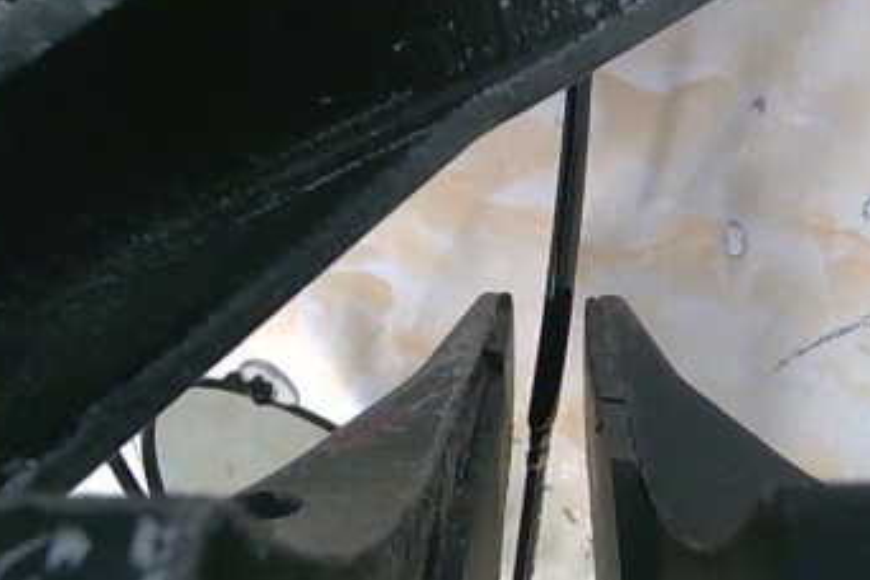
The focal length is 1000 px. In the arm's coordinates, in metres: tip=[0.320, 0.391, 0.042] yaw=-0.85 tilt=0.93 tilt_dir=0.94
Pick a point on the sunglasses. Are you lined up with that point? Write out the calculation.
Sunglasses: pixel (571, 174)
Where the gripper would land, going straight down: (549, 316)
Gap right in the picture ≈ -0.004 m
Gap up in the picture ≈ 0.022 m
Picture right, in the arm's axes = (cos(yaw), sin(yaw)) = (cos(-0.85), sin(-0.85)) = (0.660, -0.751)
Picture up, in the arm's axes = (-sin(yaw), cos(yaw)) = (0.751, 0.660)
Move = gap right × picture right + gap up × picture up = -0.004 × (0.660, -0.751) + 0.022 × (0.751, 0.660) = (0.014, 0.018) m
New position = tip + move = (0.320, 0.391) + (0.014, 0.018) = (0.334, 0.409) m
Distance to move = √(0.014² + 0.018²) = 0.023 m
Lined up (within 0.02 m)? 0.023 ≥ 0.02, so no
